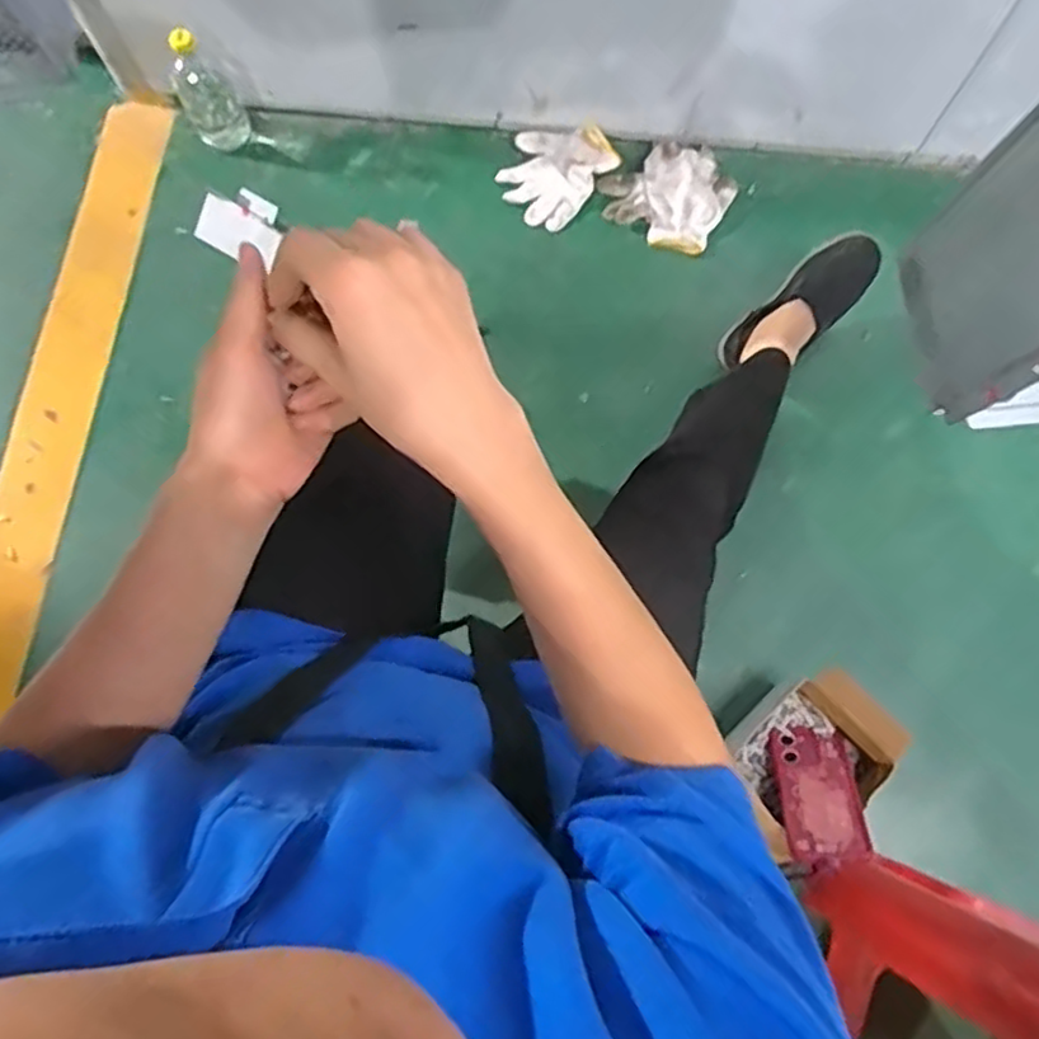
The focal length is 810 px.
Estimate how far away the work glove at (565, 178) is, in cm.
120.9
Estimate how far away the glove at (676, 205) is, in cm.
119.7
